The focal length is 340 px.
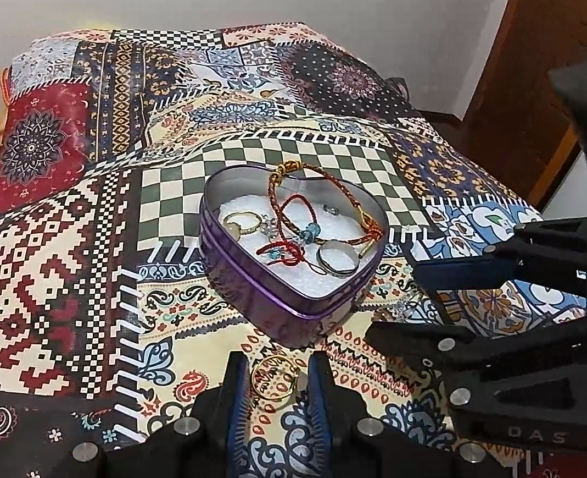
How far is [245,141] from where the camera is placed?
0.25 metres

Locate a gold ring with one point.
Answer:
(276,379)

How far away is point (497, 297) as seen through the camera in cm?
19.9

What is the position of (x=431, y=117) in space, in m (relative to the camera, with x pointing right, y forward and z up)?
(0.890, 1.966, 0.801)

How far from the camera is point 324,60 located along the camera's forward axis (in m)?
0.63

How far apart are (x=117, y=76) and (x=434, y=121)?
6.618 feet

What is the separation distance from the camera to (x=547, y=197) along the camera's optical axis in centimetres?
99.4

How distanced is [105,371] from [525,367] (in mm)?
176

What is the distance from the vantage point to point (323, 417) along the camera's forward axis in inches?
3.35

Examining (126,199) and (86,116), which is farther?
(86,116)

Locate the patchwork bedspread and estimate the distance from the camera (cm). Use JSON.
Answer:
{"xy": [60, 275], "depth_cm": 15.7}

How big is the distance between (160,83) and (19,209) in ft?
0.89

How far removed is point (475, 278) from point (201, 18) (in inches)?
55.09

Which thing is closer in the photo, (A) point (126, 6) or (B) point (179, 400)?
(B) point (179, 400)

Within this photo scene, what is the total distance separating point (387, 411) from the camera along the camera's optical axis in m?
0.13

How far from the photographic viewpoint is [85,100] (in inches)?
15.95

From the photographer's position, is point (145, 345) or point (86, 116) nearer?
point (145, 345)

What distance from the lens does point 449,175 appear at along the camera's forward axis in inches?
12.51

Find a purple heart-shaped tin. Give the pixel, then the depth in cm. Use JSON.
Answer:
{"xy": [279, 302], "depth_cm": 13.5}

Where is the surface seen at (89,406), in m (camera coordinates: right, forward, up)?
(-0.088, 0.113, -0.070)

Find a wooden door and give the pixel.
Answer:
(570, 33)
